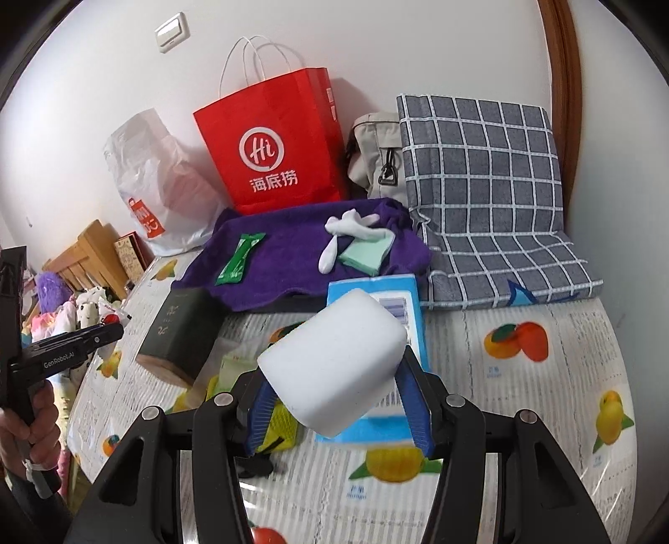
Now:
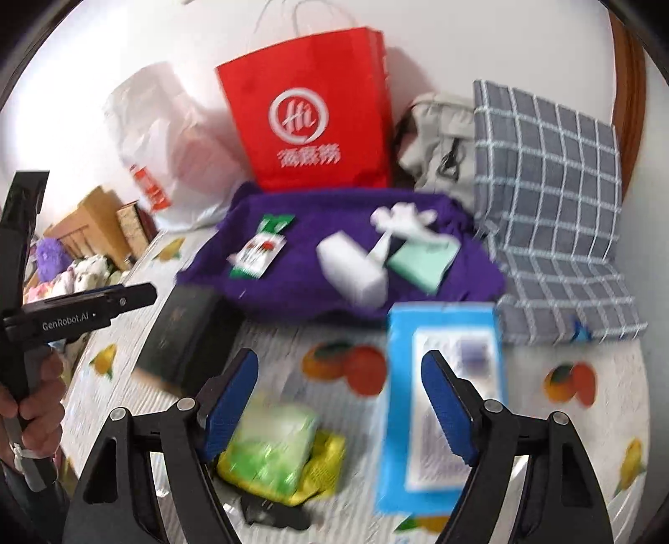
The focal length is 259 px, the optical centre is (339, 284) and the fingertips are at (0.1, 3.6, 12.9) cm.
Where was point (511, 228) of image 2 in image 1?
[445, 215]
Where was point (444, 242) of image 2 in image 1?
[381, 234]
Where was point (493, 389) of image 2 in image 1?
[411, 336]
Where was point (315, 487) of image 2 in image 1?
[277, 435]
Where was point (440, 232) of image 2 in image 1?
[379, 227]
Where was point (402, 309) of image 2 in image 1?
[335, 283]
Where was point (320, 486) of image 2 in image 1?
[281, 433]
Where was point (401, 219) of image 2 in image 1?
[346, 221]
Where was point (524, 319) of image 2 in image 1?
[457, 289]
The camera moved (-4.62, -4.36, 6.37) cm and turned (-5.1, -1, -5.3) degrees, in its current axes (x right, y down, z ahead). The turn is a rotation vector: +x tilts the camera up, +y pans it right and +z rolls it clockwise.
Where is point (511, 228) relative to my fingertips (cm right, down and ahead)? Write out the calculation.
Same point in image 1: (445, 215)
Lens distortion: too large to triangulate
Depth by eye ≈ 26.1 cm
Right of the camera ≈ 21.2 cm
Down from the camera ≈ -6.9 cm
From the fingertips = (right, down, depth) - fingertips = (21.2, -6.9, 26.1) - (0.1, 3.6, 12.9) = (21.1, -10.5, 13.2) cm
Is that point where the fingertips would close? no
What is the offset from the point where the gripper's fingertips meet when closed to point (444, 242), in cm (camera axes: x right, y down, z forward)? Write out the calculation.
Same point in image 1: (381, 234)
Lens distortion: too large to triangulate
Depth by eye ≈ 25.9 cm
Right of the camera ≈ 11.2 cm
Down from the camera ≈ -4.5 cm
From the fingertips = (right, down, depth) - fingertips = (11.2, -4.5, 25.9) - (0.1, 3.6, 12.9) = (11.1, -8.1, 13.0) cm
Is that point where the fingertips would close? no
